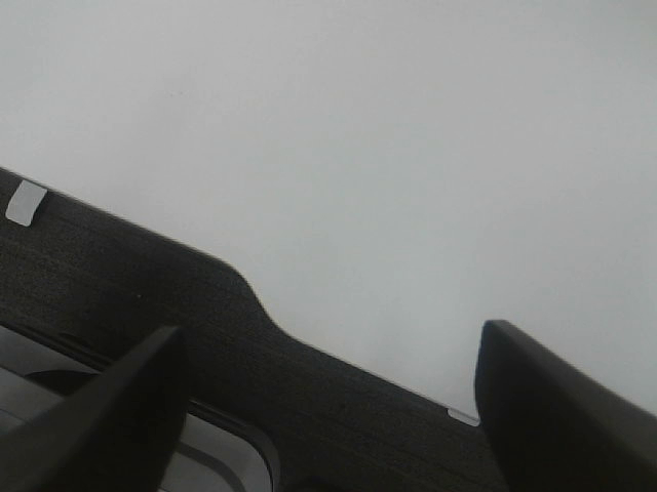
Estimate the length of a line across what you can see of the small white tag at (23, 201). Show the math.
True size ≈ 5.5 cm
Edge pixels: (13, 196), (36, 208)
Size in the image = sqrt((36 - 13)^2 + (208 - 196)^2) = 26 px
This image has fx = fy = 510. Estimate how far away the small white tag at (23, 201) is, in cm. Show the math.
Distance = focal length * true size / size in the image = 510 * 5.5 / 26 = 107.9 cm
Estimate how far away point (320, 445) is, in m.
1.037
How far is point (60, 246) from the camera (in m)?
1.114
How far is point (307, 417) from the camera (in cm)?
104.7
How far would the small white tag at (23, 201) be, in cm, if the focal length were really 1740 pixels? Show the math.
Distance = focal length * true size / size in the image = 1740 * 5.5 / 26 = 368.1 cm
